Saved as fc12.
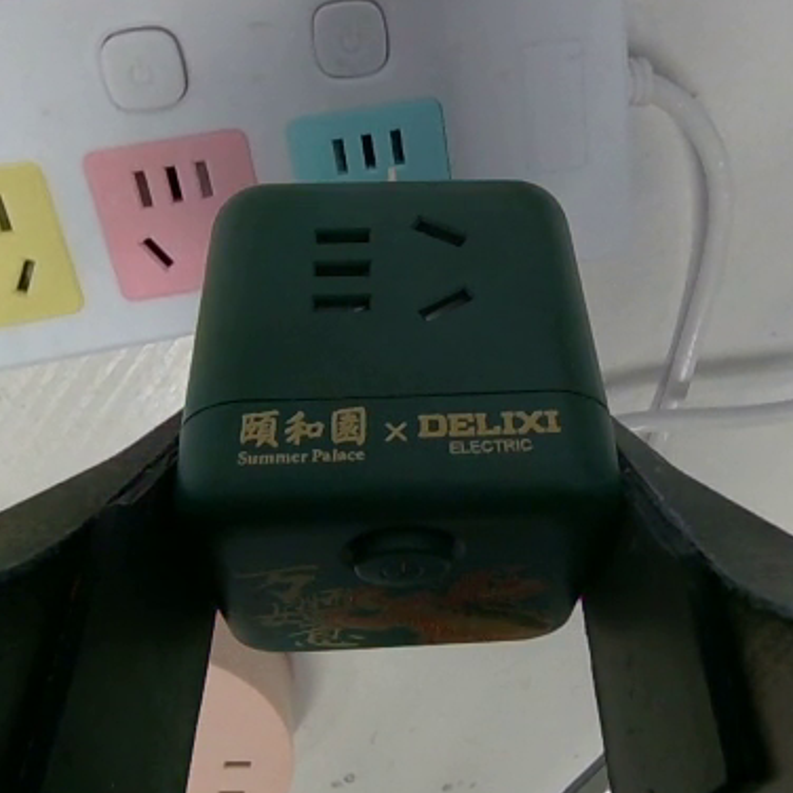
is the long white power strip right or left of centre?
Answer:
Left
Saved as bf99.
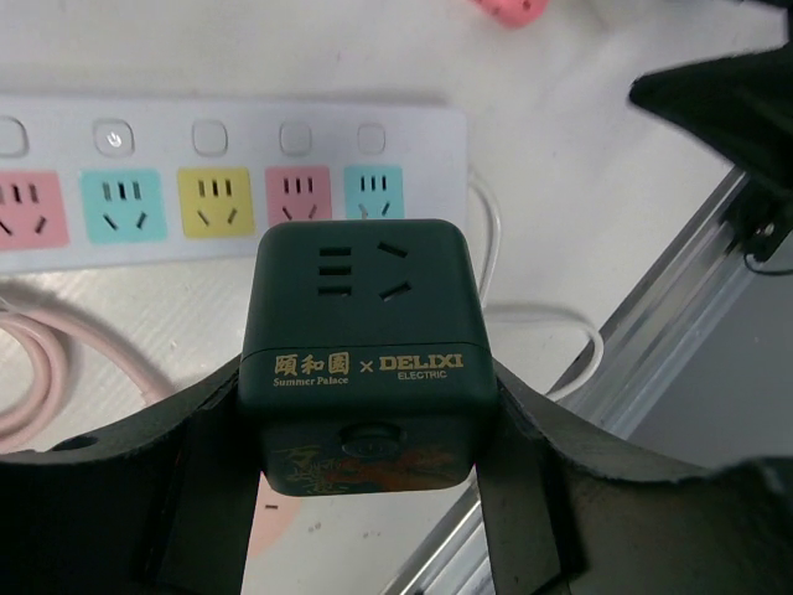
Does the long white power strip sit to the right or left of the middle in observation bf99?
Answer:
Left
